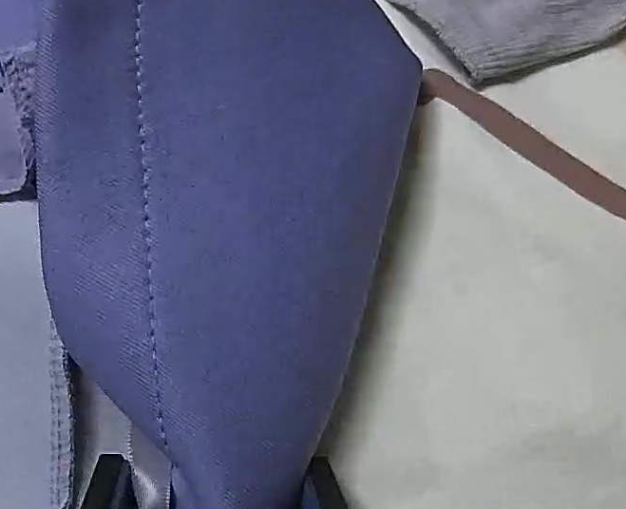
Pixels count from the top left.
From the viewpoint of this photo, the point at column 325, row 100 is 11.2 centimeters away.
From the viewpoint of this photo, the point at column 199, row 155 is 9.6 centimeters away.
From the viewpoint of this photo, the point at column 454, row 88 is 15.4 centimeters away.
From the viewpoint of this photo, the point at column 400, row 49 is 13.8 centimeters away.
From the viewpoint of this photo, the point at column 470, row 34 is 15.9 centimeters away.
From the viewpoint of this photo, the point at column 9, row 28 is 15.8 centimeters away.
